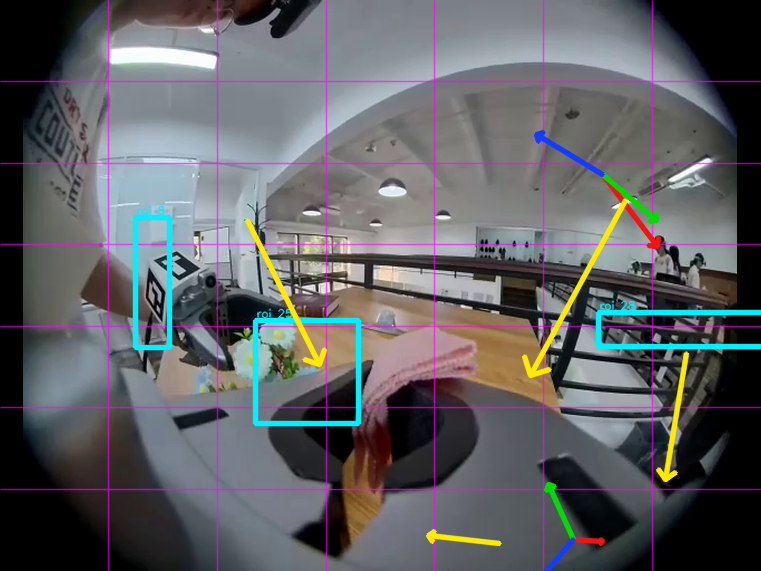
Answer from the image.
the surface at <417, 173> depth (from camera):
441.9 centimeters
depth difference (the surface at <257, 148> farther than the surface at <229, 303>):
168.4 centimeters
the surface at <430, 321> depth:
60.5 centimeters
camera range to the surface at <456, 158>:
360.1 centimeters
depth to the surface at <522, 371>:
29.8 centimeters
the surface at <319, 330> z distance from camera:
50.9 centimeters
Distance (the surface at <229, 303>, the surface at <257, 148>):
317.6 centimeters
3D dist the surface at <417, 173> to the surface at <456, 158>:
120.2 centimeters
